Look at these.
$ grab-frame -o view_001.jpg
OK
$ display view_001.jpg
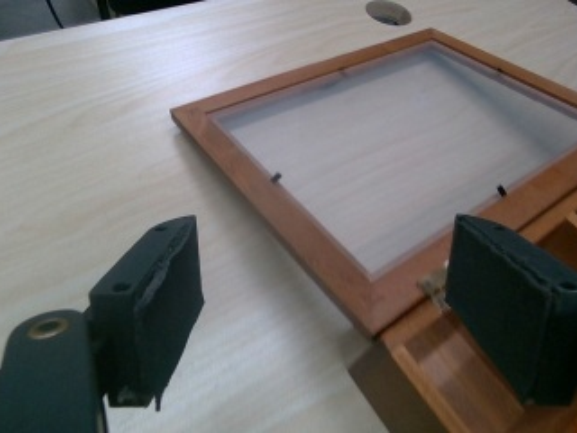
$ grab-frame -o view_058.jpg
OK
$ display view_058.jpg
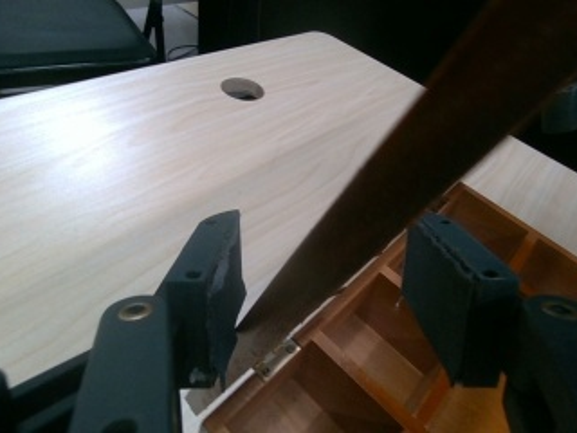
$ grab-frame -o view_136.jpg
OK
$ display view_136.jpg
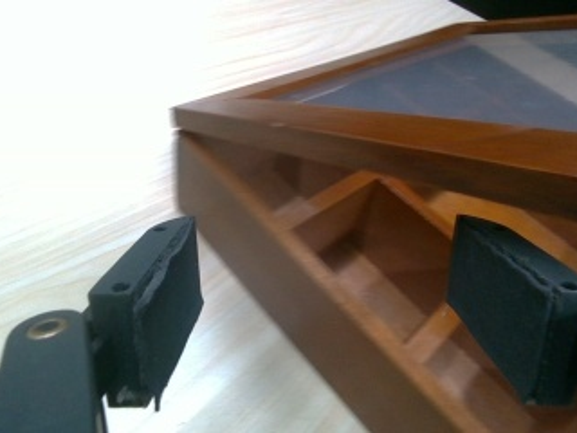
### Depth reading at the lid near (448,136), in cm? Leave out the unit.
7.9

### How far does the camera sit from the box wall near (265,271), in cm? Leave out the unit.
16.1

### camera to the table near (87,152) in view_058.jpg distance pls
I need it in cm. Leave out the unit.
32.2

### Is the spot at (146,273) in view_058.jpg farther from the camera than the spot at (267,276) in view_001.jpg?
yes

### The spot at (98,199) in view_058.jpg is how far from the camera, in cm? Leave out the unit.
28.9

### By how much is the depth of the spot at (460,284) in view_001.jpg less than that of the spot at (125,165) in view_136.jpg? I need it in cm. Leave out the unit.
12.8

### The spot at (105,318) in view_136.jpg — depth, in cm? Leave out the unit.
6.4

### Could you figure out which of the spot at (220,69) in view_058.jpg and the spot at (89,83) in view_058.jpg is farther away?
spot at (220,69) in view_058.jpg

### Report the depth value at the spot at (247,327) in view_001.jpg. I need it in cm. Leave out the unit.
19.9

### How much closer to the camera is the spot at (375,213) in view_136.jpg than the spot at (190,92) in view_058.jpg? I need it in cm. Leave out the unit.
22.9

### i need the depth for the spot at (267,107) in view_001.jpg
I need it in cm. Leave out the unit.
29.7

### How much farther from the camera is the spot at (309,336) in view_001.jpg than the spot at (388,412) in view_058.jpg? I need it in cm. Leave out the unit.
2.7

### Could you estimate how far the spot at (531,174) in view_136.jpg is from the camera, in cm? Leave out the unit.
6.2

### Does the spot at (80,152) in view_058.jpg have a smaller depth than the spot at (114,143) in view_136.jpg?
no

